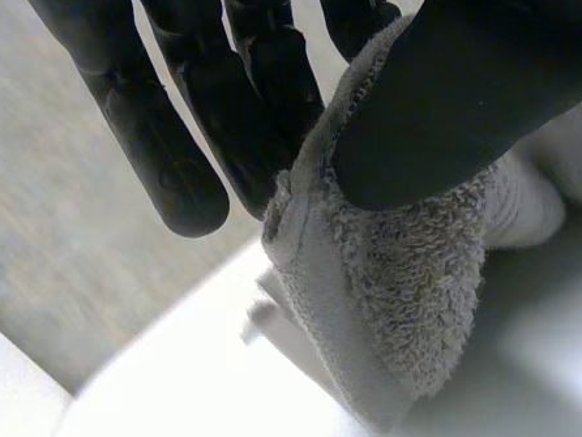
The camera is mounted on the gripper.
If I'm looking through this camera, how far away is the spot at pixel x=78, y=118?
609 millimeters

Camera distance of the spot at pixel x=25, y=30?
587 millimeters

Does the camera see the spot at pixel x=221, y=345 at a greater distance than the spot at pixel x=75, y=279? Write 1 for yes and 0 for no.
0

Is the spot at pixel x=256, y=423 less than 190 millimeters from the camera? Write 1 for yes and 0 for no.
0

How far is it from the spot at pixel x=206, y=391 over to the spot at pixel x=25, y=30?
459 millimeters

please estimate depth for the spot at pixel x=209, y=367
400 millimeters

